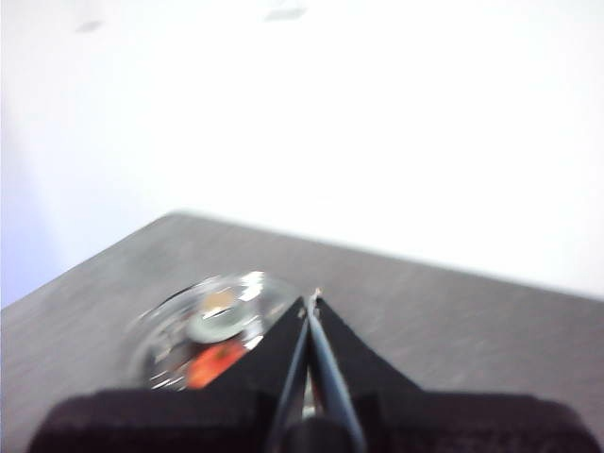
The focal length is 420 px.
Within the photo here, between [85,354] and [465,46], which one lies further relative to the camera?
[85,354]

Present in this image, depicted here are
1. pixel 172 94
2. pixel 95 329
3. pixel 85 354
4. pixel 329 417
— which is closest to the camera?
pixel 329 417

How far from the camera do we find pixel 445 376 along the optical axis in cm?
61.5

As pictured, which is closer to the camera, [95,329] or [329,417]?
[329,417]

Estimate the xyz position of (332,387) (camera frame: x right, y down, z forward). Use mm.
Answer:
(5, 34, 89)

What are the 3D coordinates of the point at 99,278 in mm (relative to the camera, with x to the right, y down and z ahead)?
(-438, 112, 892)

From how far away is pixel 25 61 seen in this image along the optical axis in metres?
1.121

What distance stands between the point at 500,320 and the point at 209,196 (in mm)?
708

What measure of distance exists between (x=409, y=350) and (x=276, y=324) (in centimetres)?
60.3

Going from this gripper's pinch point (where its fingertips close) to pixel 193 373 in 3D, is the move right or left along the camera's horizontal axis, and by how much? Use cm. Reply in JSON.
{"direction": "left", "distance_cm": 14.2}

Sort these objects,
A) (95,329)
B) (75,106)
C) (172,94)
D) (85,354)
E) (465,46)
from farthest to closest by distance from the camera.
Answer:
(75,106) → (172,94) → (95,329) → (85,354) → (465,46)

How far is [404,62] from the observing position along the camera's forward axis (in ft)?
2.319

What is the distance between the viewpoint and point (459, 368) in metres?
0.625

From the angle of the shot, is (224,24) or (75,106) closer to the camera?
(224,24)

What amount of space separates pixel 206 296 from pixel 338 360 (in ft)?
1.652

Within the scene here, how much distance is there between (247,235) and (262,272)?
0.540 ft

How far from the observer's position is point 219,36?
0.842 meters

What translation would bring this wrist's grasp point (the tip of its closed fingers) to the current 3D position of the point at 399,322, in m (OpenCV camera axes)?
(0.152, 0.138, 0.583)

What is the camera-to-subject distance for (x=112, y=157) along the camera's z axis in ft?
3.737

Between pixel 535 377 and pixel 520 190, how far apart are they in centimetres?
29.9

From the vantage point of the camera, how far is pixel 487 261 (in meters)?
0.809

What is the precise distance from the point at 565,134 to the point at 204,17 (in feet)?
2.228

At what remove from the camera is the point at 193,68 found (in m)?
0.902

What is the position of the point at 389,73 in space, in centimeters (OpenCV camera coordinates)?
(13.6, -25.9, 72.6)

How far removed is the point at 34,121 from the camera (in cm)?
122.3

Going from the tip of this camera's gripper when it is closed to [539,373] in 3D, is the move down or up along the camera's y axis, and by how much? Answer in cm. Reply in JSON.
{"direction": "down", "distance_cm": 18.4}

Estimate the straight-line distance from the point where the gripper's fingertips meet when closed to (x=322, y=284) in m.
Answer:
0.696
